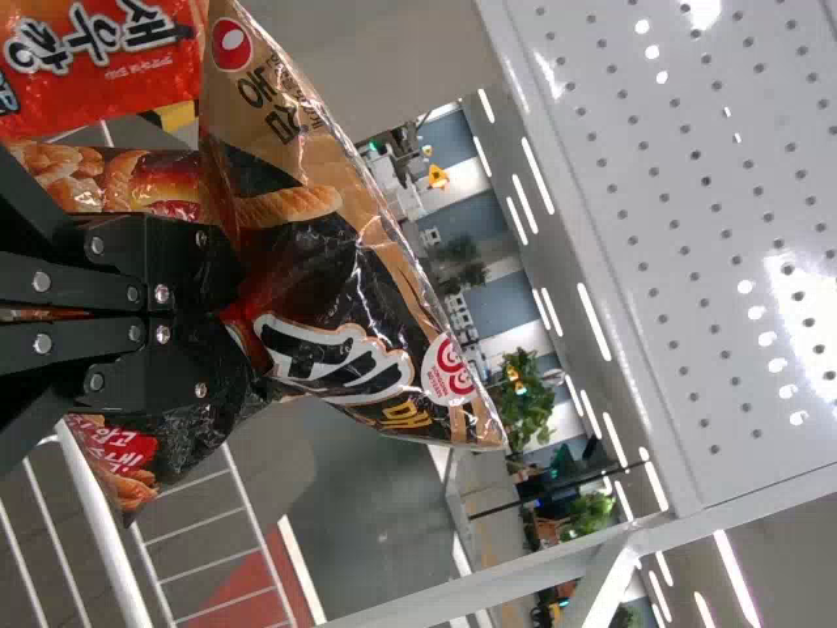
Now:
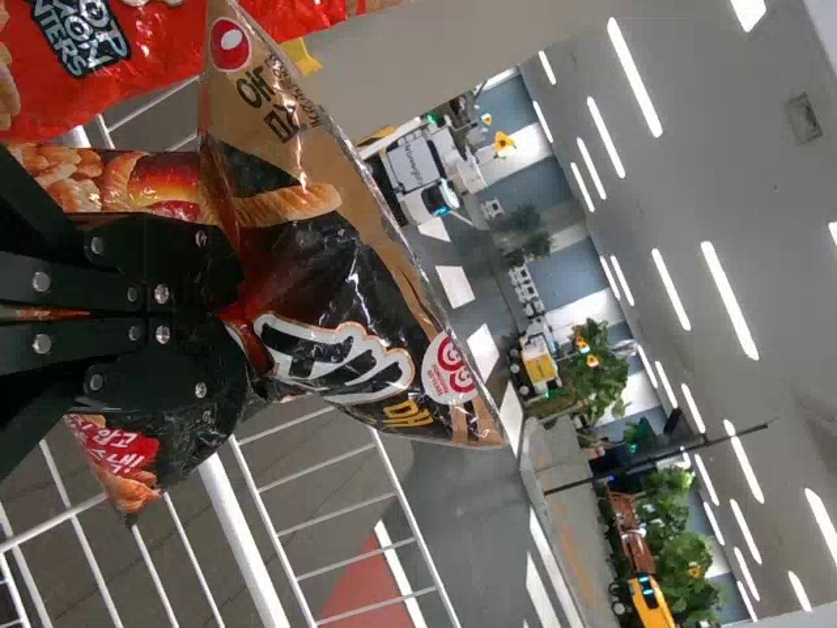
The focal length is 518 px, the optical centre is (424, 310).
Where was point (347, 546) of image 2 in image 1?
[236, 551]
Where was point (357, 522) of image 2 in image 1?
[249, 530]
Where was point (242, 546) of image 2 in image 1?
[96, 520]
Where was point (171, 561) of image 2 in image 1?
[44, 555]
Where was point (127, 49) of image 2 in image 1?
[15, 104]
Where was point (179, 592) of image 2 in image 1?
[49, 584]
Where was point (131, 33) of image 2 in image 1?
[19, 92]
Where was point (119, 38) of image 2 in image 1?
[8, 96]
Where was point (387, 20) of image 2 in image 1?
[318, 57]
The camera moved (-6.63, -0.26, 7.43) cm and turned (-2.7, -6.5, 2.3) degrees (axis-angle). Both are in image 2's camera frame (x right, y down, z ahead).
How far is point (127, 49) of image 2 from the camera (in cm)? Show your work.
In image 1: (15, 104)
Lens distortion: small
With the camera's turn undone = (15, 104) rotated by (2.7, 6.5, -2.3) degrees = (89, 107)
Shift in y = 107 - 49 = 58 px
Pixels from centre = 107 - 310 = -203 px
Depth = (focal length * move down - pixels from centre * move ahead) / shift = (518 * (-0.26) - (-203) * 7.43) / 58 = (-134.68 - (-1508.29)) / 58 = 1373.61 / 58 = 23.7 cm
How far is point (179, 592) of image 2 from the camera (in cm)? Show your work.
In image 1: (49, 584)
Lens distortion: small
With the camera's turn undone = (49, 584) rotated by (2.7, 6.5, -2.3) degrees = (149, 548)
Shift in y = 548 - 592 = -44 px
Pixels from centre = 548 - 310 = 238 px
Depth = (focal length * move down - pixels from centre * move ahead) / shift = (518 * (-0.26) - 238 * 7.43) / (-44) = (-134.68 - 1768.34) / (-44) = -1903.02 / (-44) = 43.3 cm
